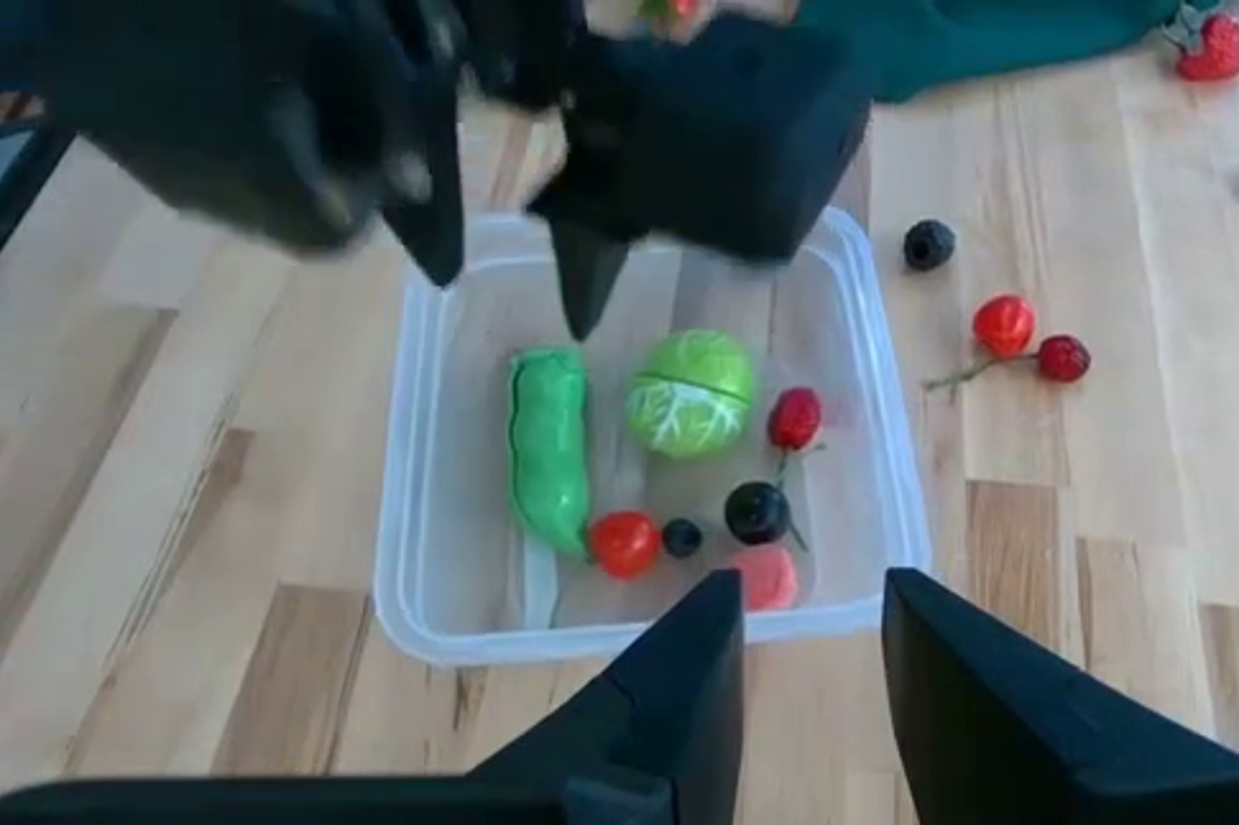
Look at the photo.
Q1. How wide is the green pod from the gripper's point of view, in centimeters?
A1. Roughly 2.9 centimetres.

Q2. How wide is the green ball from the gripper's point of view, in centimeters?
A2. Roughly 4.4 centimetres.

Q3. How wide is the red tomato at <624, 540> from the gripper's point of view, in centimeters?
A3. Roughly 2.4 centimetres.

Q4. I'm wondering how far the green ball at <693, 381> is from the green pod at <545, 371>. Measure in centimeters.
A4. Roughly 6.3 centimetres.

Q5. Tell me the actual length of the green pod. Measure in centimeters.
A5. Roughly 7.9 centimetres.

